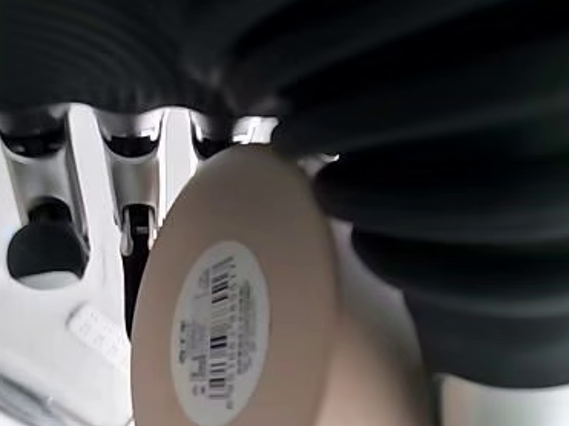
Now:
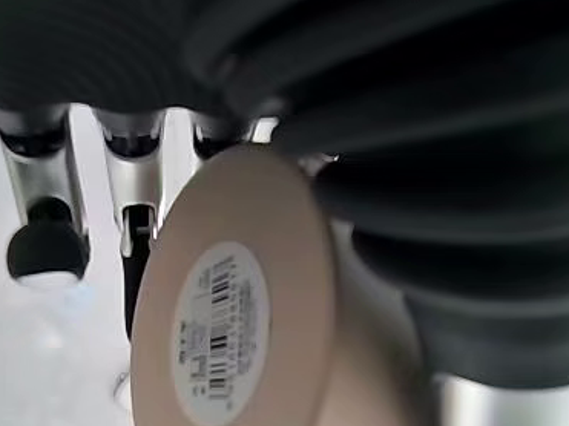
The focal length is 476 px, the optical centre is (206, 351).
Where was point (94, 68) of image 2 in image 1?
on the gripper
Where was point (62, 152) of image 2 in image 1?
on the gripper
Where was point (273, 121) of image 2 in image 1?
on the gripper
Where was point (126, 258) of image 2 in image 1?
on the gripper
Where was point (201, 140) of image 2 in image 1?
on the gripper
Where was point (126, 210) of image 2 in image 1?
on the gripper
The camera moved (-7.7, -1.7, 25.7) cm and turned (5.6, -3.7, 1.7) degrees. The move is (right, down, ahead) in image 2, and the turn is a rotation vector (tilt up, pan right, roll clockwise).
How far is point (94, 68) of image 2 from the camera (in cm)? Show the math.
In image 1: it moves with the camera, so can't triangulate
Depth ≈ 7.7 cm
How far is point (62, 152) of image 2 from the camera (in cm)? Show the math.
In image 1: it moves with the camera, so can't triangulate
Depth ≈ 11.6 cm
